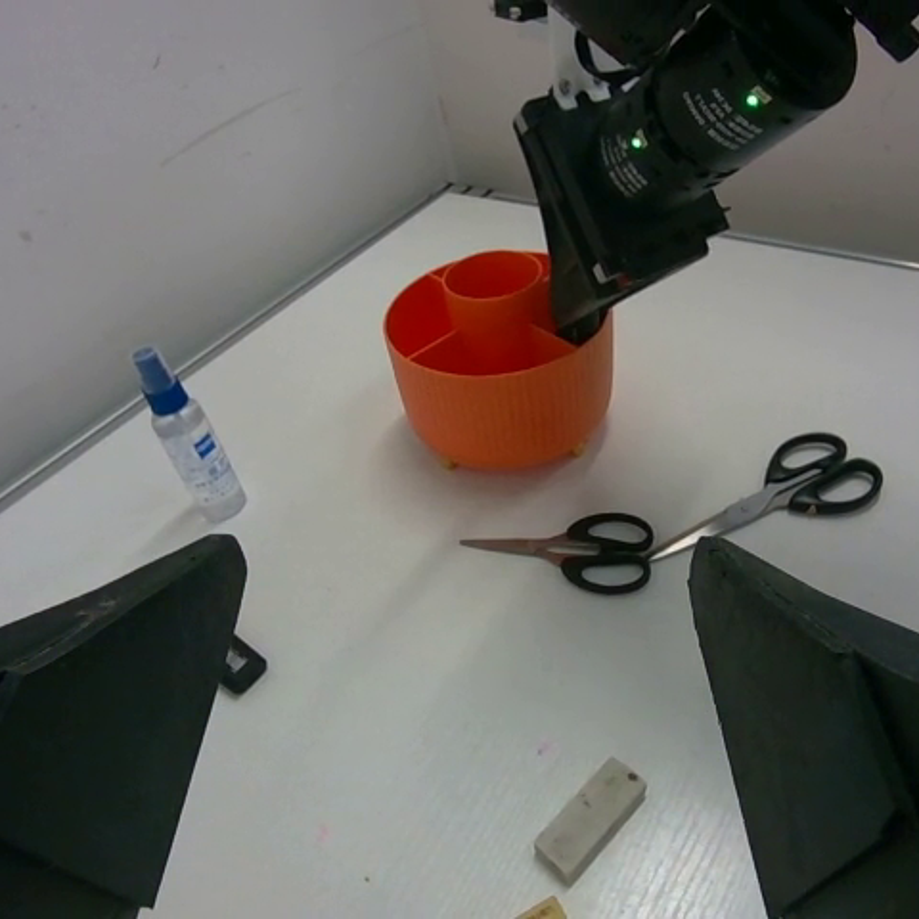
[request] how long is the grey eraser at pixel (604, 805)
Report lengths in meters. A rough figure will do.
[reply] I'd put the grey eraser at pixel (604, 805) at 0.06 m.
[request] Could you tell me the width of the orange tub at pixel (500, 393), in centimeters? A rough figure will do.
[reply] 13 cm, roughly.
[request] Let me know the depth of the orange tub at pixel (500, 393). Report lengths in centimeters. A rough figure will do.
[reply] It's roughly 43 cm from the lens.
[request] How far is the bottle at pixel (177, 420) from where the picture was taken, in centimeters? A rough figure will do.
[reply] It's 45 cm away.
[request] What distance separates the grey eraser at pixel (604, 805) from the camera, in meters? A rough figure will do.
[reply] 0.33 m, roughly.
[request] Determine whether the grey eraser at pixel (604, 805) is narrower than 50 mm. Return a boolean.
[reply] True
